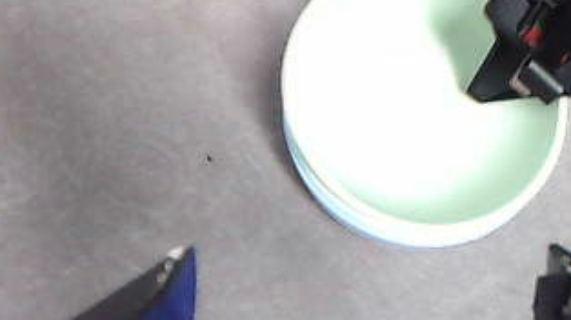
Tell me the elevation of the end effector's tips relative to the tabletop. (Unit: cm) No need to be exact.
29 cm
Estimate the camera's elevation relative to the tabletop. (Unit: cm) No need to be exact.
42 cm
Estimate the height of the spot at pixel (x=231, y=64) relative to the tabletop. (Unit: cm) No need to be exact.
0 cm
